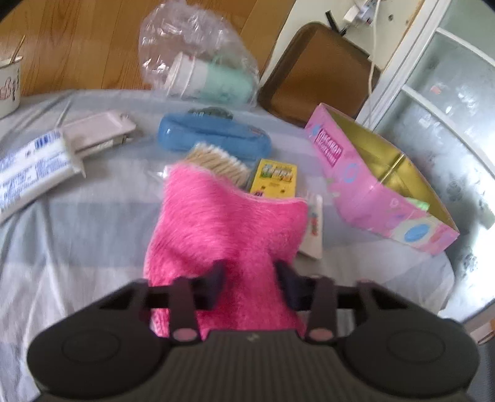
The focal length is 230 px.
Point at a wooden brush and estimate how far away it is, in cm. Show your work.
Location: (217, 162)
Edge pixels: (191, 149), (249, 177)
Size in the image = √((249 − 191)² + (177 − 149)²) = 64 px
True size ≈ 6.6 cm
Depth = focal length × true size ÷ size in the image = 230 × 6.6 ÷ 64 = 23.7 cm
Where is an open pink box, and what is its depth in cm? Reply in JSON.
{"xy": [384, 198], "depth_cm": 24.7}
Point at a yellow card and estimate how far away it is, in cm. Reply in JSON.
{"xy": [274, 179], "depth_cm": 24.1}
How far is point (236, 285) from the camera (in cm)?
12.3
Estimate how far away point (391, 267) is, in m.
0.261
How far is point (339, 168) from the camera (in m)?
0.312
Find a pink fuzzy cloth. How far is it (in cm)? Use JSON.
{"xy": [229, 223], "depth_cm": 14.2}
